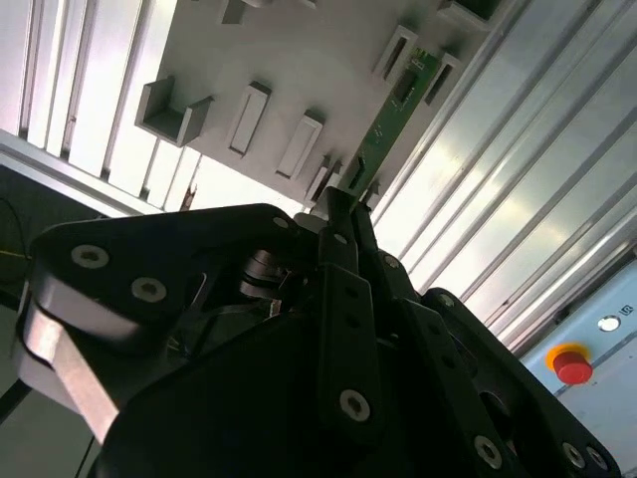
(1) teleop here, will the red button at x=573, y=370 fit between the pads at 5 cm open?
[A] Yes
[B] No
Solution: [A] Yes
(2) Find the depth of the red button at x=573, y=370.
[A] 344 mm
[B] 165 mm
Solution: [A] 344 mm
